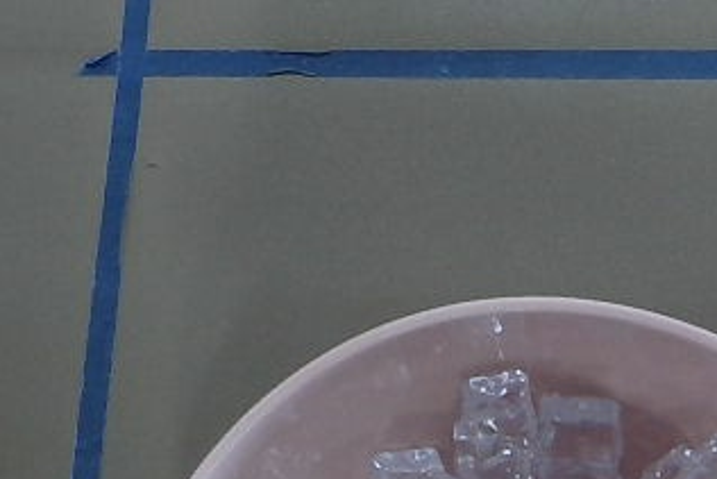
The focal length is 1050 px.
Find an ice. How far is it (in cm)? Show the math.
Location: (493, 432)
Endpoints: (454, 435), (536, 435)
Apparent span = 536 - 454 = 82 px
Physical span ≈ 2.3 cm
Depth = focal length × physical span / apparent span = 1050 × 2.3 / 82 = 29.5 cm
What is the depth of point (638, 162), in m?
0.35
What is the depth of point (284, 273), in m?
0.36
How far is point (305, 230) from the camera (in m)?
0.36
